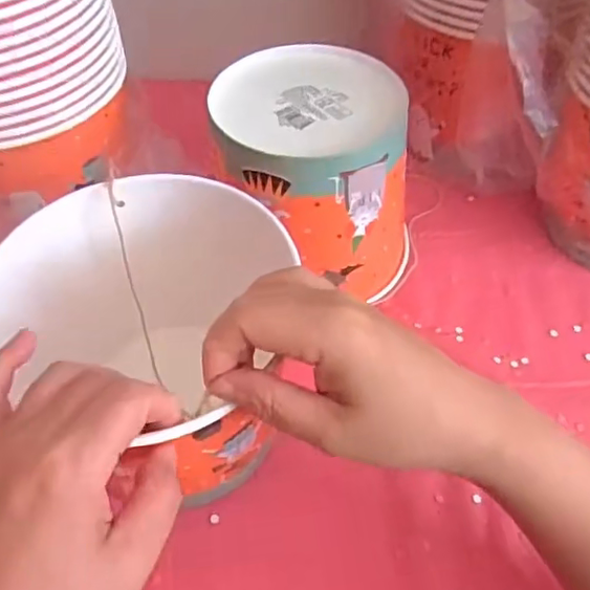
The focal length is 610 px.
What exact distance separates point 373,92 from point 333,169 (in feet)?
0.268

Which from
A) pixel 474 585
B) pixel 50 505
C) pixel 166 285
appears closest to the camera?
pixel 50 505

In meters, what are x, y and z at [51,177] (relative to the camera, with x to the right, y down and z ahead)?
(-0.162, -0.078, 0.406)

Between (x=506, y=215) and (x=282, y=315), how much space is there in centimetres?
34.2

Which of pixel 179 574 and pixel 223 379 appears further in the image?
pixel 179 574

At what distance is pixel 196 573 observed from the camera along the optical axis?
34.7cm

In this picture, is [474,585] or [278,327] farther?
[474,585]

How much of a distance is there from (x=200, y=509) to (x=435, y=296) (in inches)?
8.96

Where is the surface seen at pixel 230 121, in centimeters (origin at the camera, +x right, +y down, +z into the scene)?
(-4.1, -11.1, 38.9)

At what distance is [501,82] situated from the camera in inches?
16.33

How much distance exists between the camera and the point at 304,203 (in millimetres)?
383

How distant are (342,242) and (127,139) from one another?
0.568 ft

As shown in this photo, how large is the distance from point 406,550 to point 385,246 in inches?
7.86

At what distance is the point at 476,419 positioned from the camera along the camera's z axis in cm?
24.6

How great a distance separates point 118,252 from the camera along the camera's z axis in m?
0.369

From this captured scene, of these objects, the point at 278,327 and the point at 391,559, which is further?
the point at 391,559

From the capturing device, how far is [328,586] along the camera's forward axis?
34.2 cm

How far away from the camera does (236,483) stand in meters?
0.379

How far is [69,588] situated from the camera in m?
0.212

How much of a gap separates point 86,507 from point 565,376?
1.080ft

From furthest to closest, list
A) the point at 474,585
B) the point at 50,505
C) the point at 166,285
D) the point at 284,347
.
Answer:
the point at 166,285 > the point at 474,585 > the point at 284,347 > the point at 50,505

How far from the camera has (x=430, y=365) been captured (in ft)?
0.803

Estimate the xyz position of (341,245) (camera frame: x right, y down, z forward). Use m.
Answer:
(0.031, -0.033, 0.413)
